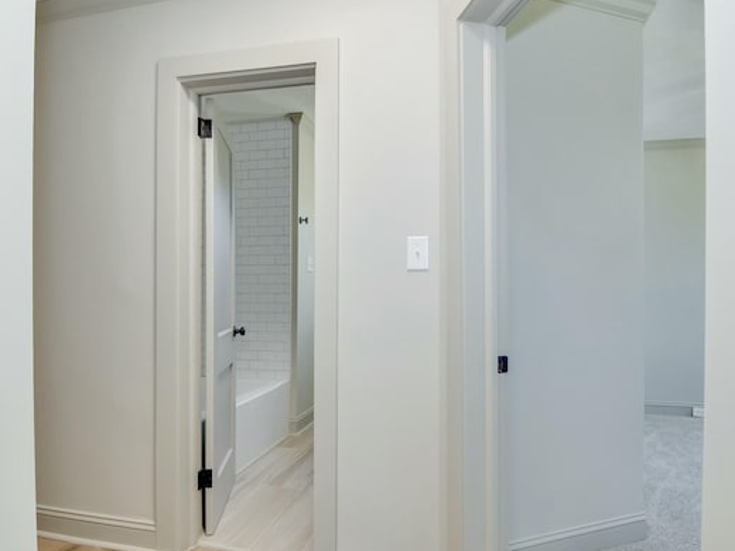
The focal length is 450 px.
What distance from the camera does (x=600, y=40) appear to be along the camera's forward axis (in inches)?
84.4

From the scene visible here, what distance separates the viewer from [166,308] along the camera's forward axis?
6.69 feet

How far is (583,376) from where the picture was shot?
81.4 inches

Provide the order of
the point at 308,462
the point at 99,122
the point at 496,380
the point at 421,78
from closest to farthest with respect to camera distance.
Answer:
the point at 496,380
the point at 421,78
the point at 99,122
the point at 308,462

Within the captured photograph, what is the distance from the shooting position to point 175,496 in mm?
2014

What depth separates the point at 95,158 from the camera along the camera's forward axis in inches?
83.9

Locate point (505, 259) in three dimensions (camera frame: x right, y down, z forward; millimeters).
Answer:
(484, -57, 1589)

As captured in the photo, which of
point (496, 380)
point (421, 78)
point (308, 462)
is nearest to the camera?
point (496, 380)

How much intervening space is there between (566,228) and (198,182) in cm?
171

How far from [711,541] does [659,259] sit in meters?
4.59

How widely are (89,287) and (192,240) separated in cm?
57

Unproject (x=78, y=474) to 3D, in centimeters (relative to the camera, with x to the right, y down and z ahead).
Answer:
(-140, 96, 214)

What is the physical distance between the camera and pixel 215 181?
227cm

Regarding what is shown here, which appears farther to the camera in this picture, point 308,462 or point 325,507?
point 308,462

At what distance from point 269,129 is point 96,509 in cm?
299

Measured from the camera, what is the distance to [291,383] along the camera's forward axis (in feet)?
12.2

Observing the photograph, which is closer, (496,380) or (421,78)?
(496,380)

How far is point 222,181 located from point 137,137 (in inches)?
19.1

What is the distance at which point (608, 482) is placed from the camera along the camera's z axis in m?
2.10

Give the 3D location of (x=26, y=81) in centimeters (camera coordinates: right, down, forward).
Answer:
(-69, -39, 90)

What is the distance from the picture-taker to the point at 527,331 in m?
1.98

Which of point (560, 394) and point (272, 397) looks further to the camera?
point (272, 397)

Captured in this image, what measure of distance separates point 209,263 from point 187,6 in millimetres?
1169
